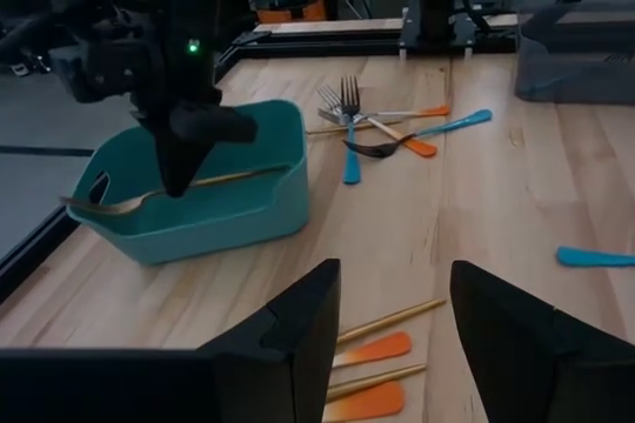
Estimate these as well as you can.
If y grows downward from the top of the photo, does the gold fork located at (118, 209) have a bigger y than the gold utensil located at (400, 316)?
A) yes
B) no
B) no

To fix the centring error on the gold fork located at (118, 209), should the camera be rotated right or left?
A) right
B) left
B) left

